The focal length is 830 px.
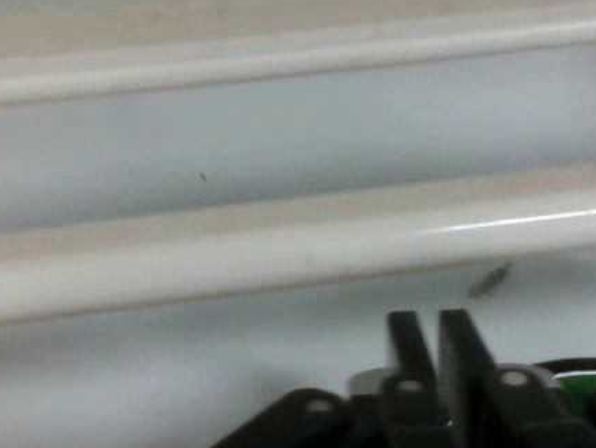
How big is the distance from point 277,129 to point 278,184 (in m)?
0.020

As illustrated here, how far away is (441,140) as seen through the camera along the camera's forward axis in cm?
30.2

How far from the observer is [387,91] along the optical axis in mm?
304

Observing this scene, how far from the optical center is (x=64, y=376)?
270 millimetres

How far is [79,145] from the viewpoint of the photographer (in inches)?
11.59

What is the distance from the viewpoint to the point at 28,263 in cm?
15.2

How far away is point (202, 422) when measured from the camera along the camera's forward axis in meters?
0.267

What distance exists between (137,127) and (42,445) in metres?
0.112

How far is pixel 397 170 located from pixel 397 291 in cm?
4.6

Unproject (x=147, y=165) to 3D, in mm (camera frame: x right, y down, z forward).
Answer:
(-53, -21, 295)

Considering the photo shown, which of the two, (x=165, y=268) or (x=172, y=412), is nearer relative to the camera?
(x=165, y=268)

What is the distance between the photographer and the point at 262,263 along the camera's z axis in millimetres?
155

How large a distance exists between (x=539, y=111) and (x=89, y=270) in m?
0.205

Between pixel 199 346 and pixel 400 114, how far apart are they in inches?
4.32

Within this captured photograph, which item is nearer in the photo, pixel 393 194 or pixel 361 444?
pixel 361 444

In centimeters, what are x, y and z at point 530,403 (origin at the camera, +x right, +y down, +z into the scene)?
(3.7, 2.9, 13.4)

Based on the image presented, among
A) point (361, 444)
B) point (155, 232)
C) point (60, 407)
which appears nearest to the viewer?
point (361, 444)

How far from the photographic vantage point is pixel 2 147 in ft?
0.961

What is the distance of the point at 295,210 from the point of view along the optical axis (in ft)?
0.524

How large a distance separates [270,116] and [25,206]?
0.091m

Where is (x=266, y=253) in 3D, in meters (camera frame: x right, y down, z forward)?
(-0.006, 0.006, 0.155)

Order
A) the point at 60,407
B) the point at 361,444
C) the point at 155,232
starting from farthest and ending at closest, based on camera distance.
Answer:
the point at 60,407 > the point at 155,232 > the point at 361,444

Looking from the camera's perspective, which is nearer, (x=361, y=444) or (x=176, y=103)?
(x=361, y=444)
